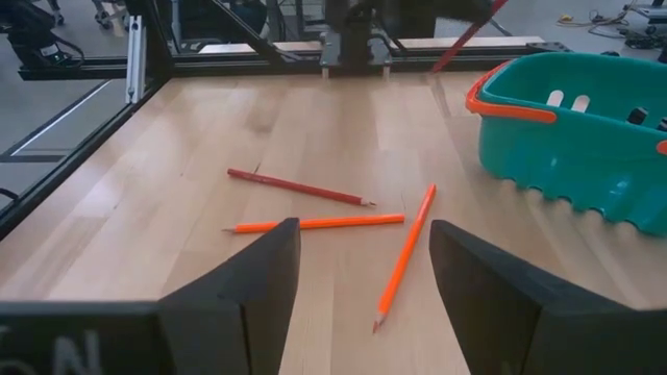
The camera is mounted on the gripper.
<question>If the image gets a direction arrow showing which way the red stick at x=237, y=173 must move to reach the gripper, does it point left or right?</question>
<answer>Right</answer>
<question>If a cloth is pulled across the picture starting from the left edge, which gets covered first: the orange pencil at x=397, y=276 or the red stick at x=237, y=173?</question>
<answer>The red stick</answer>
<question>To hold on to the part of the basket at x=573, y=152 with a single half-width crop, which side should I cut away, left or right?</question>
<answer>Left</answer>
